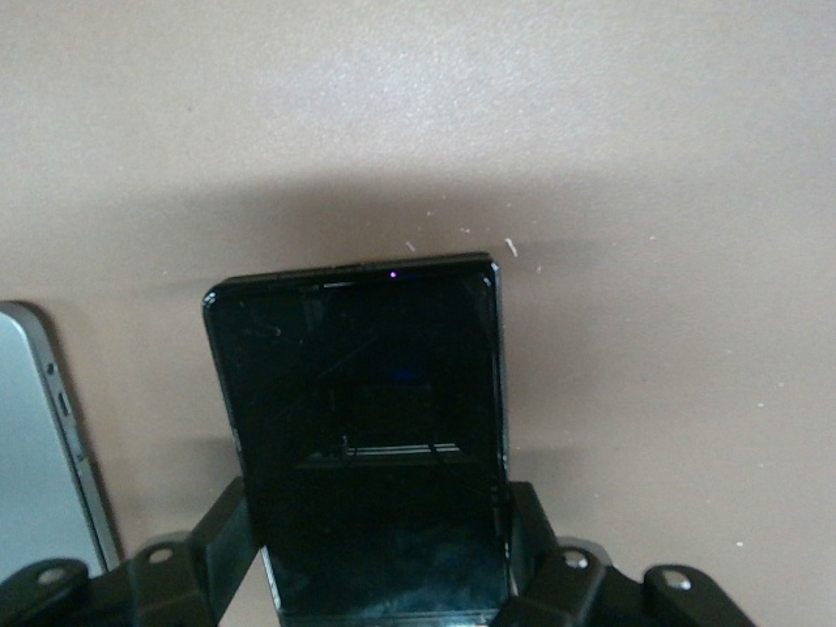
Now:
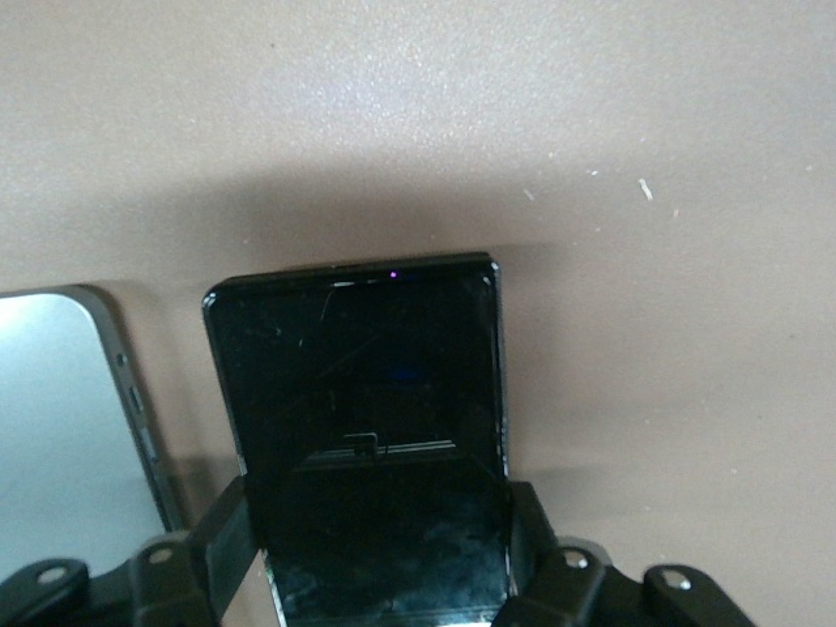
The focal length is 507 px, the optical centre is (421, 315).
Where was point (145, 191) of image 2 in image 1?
[78, 224]
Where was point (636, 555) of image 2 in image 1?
hidden
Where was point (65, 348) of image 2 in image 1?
[0, 356]
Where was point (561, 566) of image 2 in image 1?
on the gripper
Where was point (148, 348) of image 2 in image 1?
[77, 359]
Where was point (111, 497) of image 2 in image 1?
[38, 489]
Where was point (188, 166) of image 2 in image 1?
[116, 205]
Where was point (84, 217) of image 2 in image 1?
[22, 242]
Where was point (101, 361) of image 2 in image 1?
[31, 369]
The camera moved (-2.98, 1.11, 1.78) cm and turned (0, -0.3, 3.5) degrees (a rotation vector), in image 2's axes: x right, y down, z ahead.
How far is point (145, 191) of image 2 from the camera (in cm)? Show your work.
In image 1: (78, 224)
Lens distortion: small
Corrected for the turn = (78, 224) rotated by (0, 0.3, -3.5) degrees = (77, 245)
Disparity in x = 77 - 145 = -68 px
Pixels from centre = 77 - 421 = -344 px
Depth = (focal length * move right - pixels from centre * move ahead) / disparity = (507 * (-2.98) - (-344) * 1.78) / (-68) = (-1510.86 - (-612.32)) / (-68) = -898.54 / (-68) = 13.2 cm
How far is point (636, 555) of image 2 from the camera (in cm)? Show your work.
In image 1: hidden, so can't triangulate
Estimated depth ~ 16.0 cm
